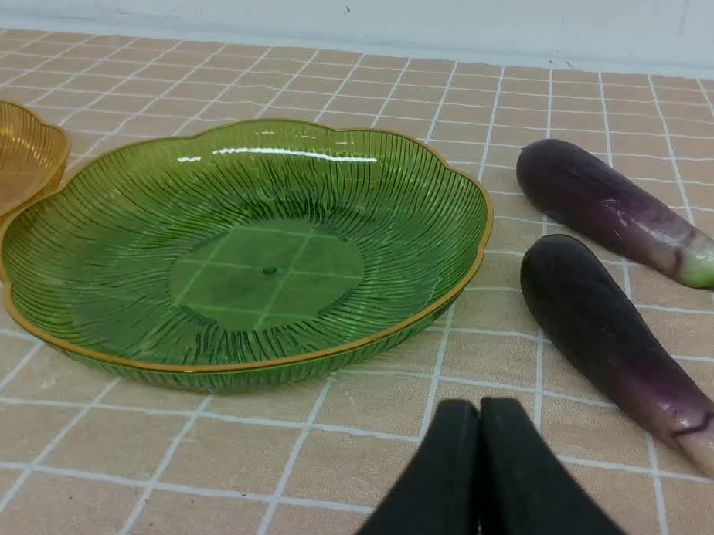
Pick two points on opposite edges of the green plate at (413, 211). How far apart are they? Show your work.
True span ≈ 23.5 cm
Opposite edges: (7, 304), (491, 206)
Apparent span = √((491 − 7)² + (304 − 206)²) = 494 px
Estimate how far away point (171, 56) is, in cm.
73.0
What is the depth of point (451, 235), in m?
0.401
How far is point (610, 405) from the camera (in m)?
0.323
